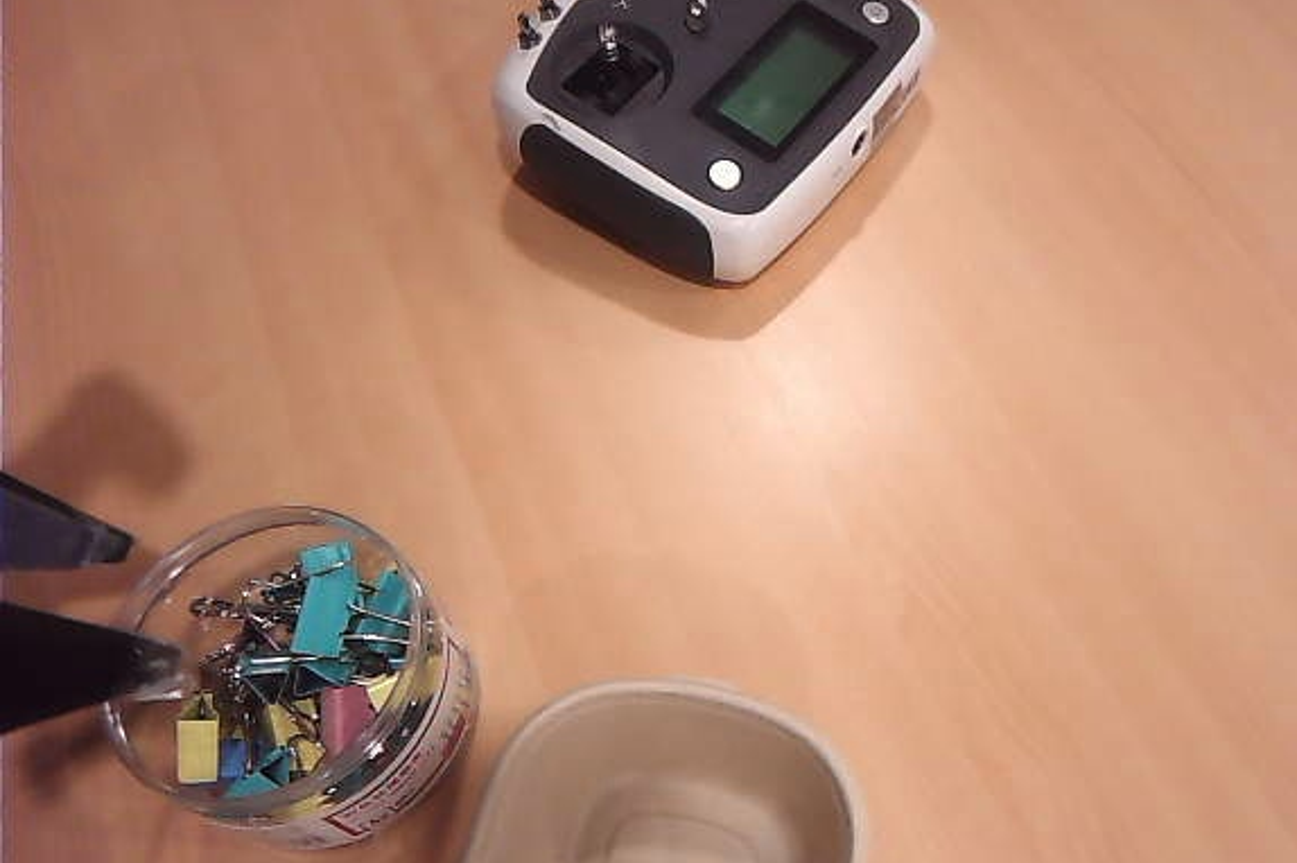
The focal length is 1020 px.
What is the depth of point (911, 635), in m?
0.379
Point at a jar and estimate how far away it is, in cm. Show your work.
Pixel: (297, 674)
Endpoints: (254, 832), (346, 516)
Size in the image = √((346 − 254)² + (832 − 516)²) = 329 px
Actual size ≈ 10.3 cm
Distance = focal length × actual size / size in the image = 1020 × 10.3 / 329 = 31.9 cm
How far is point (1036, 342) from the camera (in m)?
0.436
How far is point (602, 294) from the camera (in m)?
0.460
